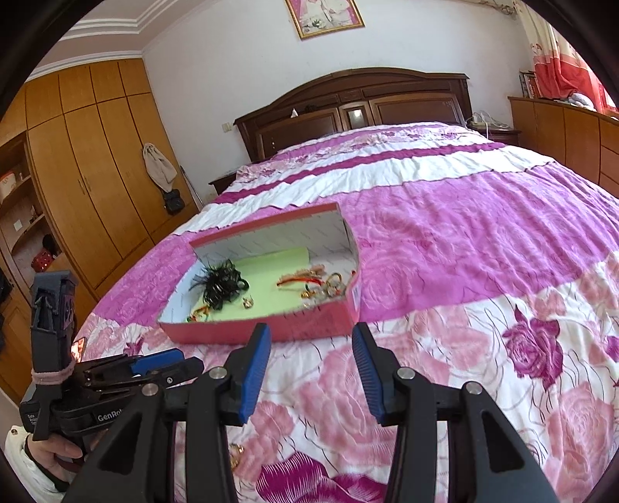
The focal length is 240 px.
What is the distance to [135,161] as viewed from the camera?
1621mm

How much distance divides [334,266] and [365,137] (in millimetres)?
1210

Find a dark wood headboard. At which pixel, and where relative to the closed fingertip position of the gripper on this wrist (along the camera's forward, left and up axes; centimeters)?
(360, 105), offset (137.0, -39.0, 131.3)

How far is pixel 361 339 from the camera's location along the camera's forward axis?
0.101 metres

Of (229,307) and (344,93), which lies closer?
(229,307)

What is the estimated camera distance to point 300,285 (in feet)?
1.057

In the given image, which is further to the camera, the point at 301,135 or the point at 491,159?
the point at 301,135

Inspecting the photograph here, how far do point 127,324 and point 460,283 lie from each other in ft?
1.849

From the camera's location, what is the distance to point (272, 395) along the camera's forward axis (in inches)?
7.90

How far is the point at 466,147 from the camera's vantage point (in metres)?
0.746

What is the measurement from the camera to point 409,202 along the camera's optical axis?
42.8 centimetres

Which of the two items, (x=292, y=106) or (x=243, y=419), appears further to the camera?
(x=292, y=106)

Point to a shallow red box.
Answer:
(271, 321)

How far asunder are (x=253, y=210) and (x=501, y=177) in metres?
0.718

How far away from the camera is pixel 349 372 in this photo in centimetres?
19.8

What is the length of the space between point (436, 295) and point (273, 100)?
2.116 meters

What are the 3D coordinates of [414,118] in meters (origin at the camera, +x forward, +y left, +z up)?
(1.430, -0.798, 1.153)

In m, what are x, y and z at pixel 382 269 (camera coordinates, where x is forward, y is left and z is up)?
(0.293, -0.093, 0.000)

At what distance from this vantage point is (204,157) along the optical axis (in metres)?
2.084
